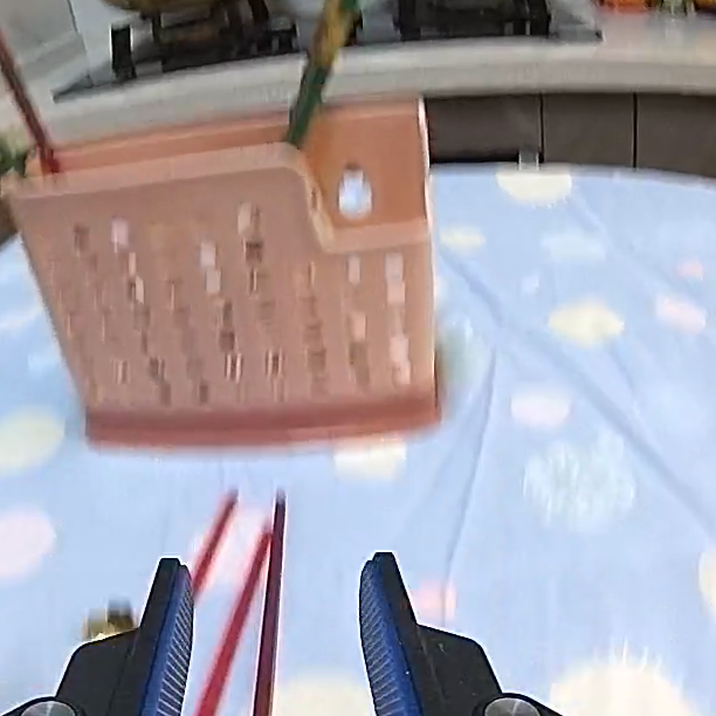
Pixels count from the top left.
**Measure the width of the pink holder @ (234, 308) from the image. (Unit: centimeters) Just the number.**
17.6

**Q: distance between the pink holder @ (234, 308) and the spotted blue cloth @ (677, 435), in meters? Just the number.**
0.217

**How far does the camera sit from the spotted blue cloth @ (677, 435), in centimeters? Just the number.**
30.9

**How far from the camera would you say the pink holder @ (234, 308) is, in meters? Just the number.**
0.312

